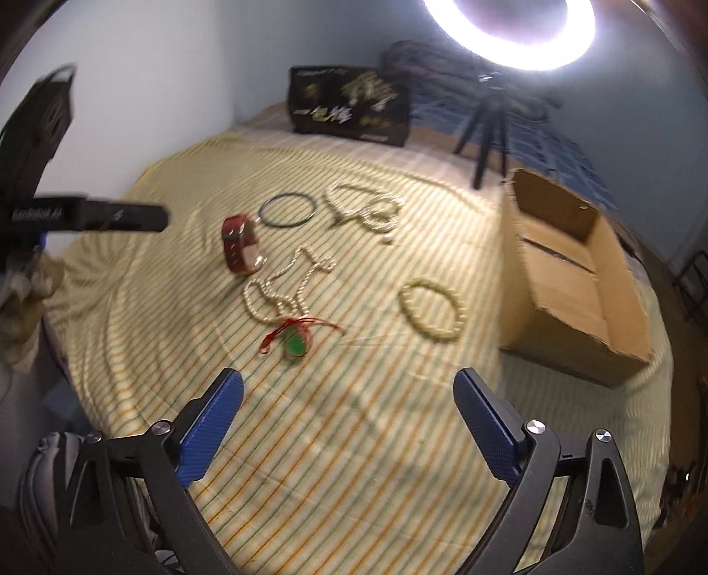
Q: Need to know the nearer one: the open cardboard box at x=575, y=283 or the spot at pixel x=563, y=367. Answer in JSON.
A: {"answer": "spot at pixel x=563, y=367"}
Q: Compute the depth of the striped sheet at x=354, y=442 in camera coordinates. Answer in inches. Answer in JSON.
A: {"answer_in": 6.4}
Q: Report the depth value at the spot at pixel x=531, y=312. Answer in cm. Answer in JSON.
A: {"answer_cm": 15.6}
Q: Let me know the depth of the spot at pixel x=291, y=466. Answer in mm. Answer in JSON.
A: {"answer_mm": 151}
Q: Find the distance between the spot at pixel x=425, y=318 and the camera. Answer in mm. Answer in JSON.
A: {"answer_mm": 222}
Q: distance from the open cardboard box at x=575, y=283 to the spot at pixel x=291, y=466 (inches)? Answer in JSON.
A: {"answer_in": 13.9}
